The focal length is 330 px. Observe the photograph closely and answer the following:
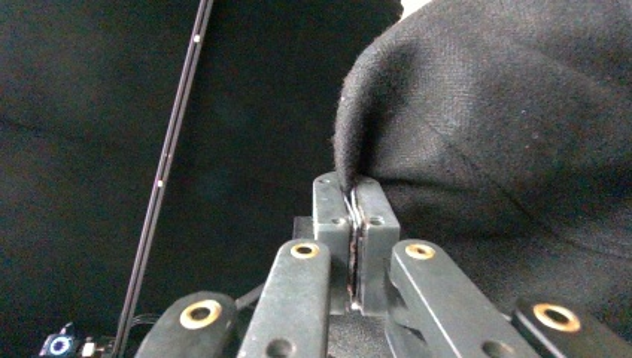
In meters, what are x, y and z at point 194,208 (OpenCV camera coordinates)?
(-0.476, 0.116, 1.274)

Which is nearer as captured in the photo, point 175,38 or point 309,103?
point 175,38

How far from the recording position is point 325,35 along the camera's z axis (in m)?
1.345

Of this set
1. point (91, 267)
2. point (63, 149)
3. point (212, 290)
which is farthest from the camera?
point (212, 290)

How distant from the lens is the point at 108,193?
114.2cm

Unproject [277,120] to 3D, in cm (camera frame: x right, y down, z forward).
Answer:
(-15.4, -24.1, 133.3)

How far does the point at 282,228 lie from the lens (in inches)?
55.75

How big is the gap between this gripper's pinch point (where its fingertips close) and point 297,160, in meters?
1.282

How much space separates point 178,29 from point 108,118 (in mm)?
395

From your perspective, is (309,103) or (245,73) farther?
(309,103)

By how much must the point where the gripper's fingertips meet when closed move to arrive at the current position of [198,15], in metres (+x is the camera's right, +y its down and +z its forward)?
(-0.419, -0.580, 1.021)

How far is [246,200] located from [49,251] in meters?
0.693

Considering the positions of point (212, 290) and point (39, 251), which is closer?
point (39, 251)

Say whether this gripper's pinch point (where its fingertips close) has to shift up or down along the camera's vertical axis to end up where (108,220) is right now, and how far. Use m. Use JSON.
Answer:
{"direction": "down", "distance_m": 0.142}

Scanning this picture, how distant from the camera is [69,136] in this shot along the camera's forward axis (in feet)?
3.531

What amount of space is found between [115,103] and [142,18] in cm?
30.4

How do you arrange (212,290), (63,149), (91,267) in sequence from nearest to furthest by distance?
(63,149) → (91,267) → (212,290)

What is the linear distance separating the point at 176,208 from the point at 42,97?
551mm

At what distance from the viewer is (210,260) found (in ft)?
4.374

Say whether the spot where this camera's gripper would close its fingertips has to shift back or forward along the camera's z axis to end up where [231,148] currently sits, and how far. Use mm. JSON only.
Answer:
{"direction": "forward", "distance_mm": 1174}

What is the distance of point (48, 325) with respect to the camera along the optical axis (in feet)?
3.774

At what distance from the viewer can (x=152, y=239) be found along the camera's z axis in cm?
118.9

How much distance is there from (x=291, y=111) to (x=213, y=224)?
561mm

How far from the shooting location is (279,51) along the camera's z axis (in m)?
1.291

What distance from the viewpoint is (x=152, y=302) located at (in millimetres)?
1282

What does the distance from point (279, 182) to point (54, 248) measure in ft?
2.718

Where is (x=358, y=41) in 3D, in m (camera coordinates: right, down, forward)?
(0.186, -0.595, 1.397)
